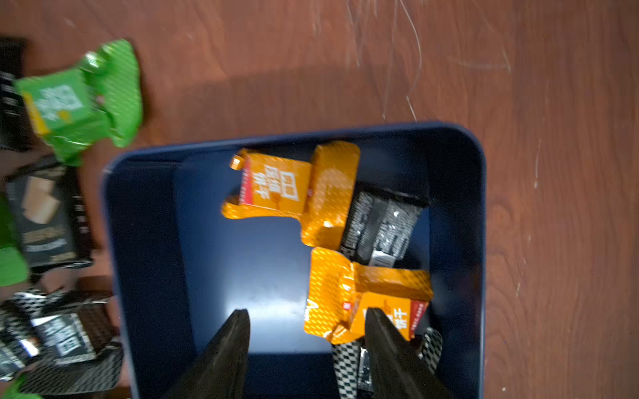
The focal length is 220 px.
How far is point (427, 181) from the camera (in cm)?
16.1
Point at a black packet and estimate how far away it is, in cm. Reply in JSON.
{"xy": [47, 230], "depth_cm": 16.4}
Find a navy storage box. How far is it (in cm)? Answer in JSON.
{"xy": [198, 265], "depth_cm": 17.2}
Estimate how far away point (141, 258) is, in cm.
13.7
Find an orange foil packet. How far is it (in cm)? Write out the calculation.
Location: (349, 287)
Endpoints: (309, 292), (421, 316)
Apparent size = √((421 - 309)² + (316 - 292)²) = 115 px
Actual size ≈ 7.2 cm
Depth = focal length × actual size / apparent size = 220 × 7.2 / 115 = 13.8 cm
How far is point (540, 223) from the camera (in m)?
0.16
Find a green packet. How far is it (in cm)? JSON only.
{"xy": [83, 103], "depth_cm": 15.0}
